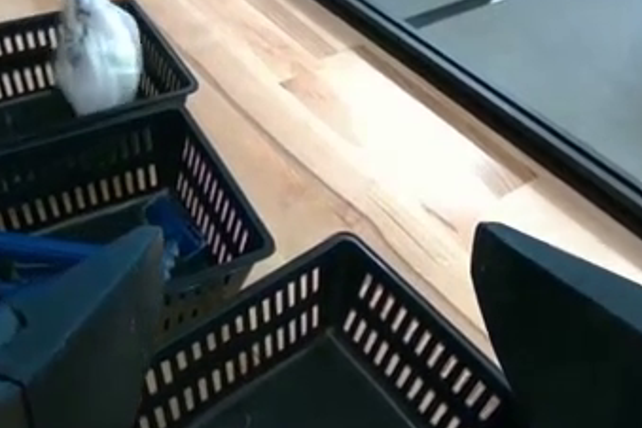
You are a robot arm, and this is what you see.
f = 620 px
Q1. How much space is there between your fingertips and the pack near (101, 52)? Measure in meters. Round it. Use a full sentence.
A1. The Euclidean distance from the gripper fingertips to the pack near (101, 52) is 0.27 m.

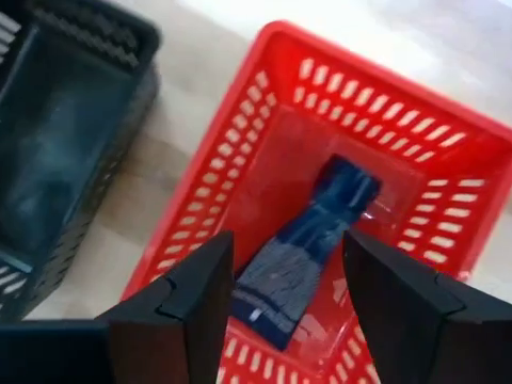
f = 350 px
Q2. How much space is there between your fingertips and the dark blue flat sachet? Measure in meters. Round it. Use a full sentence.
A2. The Euclidean distance from the gripper fingertips to the dark blue flat sachet is 0.07 m.

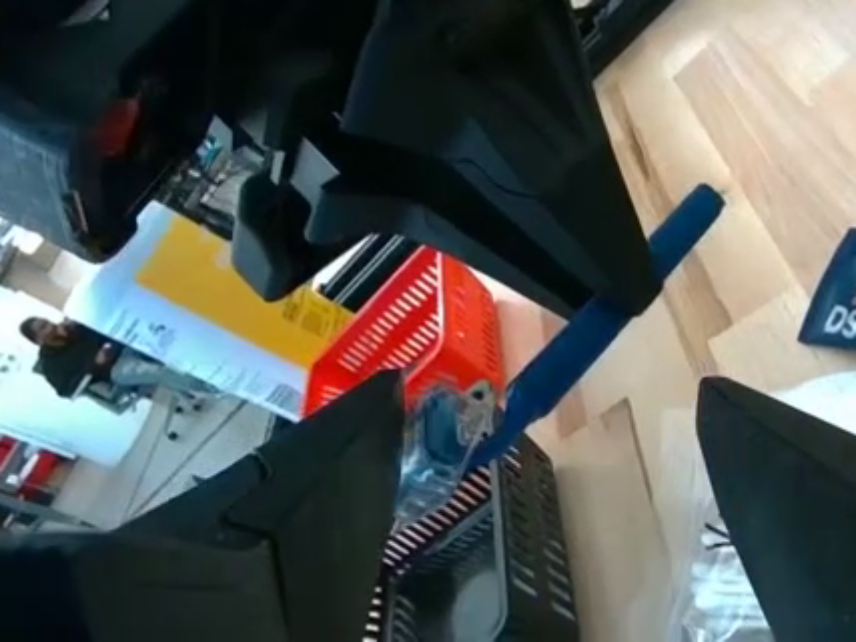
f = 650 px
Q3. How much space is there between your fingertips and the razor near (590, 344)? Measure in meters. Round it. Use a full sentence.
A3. The Euclidean distance from the gripper fingertips to the razor near (590, 344) is 0.03 m.

